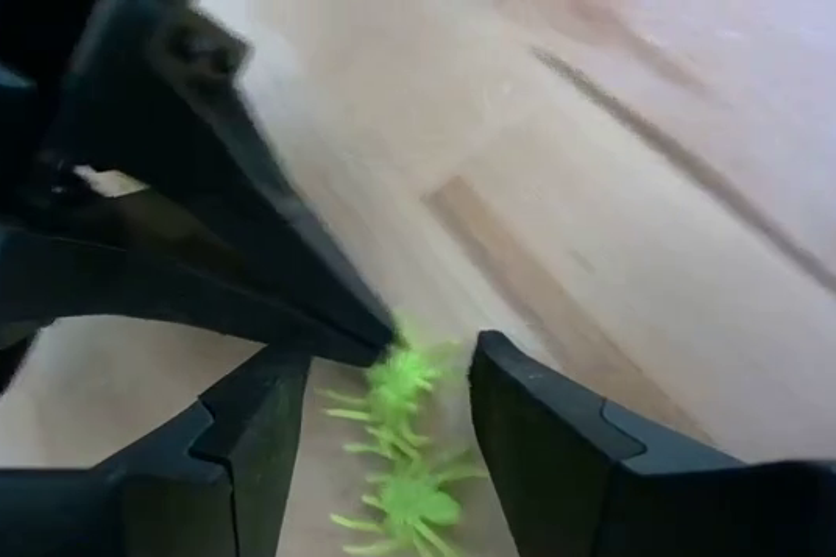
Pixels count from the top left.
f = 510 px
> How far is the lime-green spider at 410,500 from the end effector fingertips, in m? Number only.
0.027
